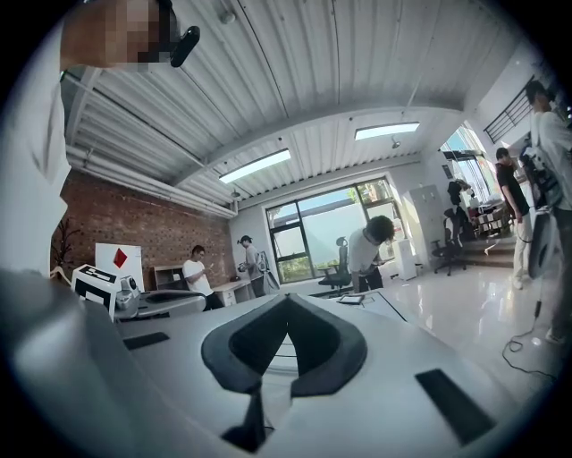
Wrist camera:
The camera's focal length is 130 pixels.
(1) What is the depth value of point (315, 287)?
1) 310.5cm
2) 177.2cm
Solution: 1
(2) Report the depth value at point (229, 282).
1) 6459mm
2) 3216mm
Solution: 2
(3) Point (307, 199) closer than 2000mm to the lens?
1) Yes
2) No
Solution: 2
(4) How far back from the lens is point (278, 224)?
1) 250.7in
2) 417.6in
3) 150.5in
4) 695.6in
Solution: 3
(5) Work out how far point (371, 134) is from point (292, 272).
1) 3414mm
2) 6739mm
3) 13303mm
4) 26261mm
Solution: 1
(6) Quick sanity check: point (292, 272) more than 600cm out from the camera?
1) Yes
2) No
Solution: 2
